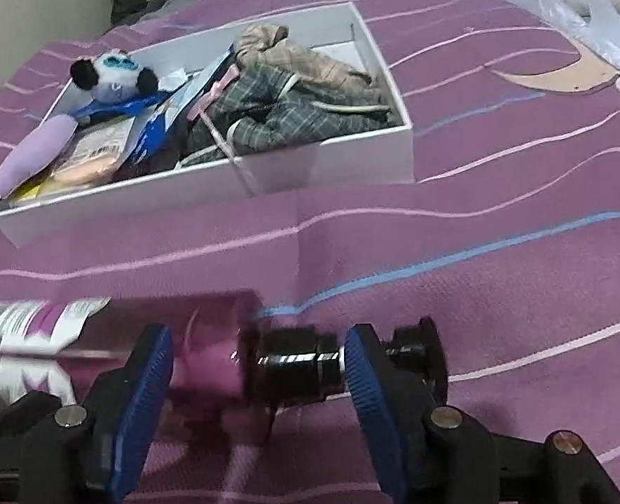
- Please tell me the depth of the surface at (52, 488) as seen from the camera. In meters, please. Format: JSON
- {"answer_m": 0.053}
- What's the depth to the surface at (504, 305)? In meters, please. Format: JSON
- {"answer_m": 0.146}
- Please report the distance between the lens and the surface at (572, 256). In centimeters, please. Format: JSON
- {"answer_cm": 15.1}
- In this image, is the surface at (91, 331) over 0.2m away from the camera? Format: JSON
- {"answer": false}
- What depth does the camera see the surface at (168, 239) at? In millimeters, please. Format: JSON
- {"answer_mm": 214}
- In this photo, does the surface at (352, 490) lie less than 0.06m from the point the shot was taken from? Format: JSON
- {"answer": false}
